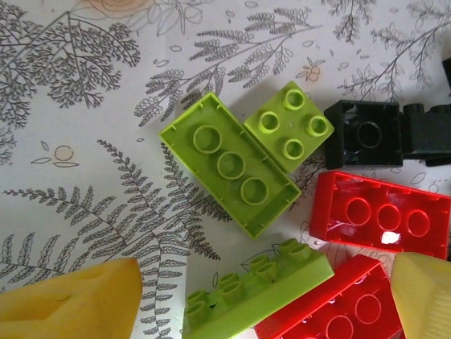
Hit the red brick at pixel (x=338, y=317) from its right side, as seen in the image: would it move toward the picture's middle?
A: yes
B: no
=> A
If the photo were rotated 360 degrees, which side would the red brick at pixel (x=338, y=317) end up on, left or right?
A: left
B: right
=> B
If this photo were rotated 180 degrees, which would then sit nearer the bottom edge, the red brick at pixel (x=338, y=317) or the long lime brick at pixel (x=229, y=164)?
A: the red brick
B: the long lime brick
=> B
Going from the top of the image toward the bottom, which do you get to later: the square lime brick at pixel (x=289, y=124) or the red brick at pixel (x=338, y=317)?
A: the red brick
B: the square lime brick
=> A
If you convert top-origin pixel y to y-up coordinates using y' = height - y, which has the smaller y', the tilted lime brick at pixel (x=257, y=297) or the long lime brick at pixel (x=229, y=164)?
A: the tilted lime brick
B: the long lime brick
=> A
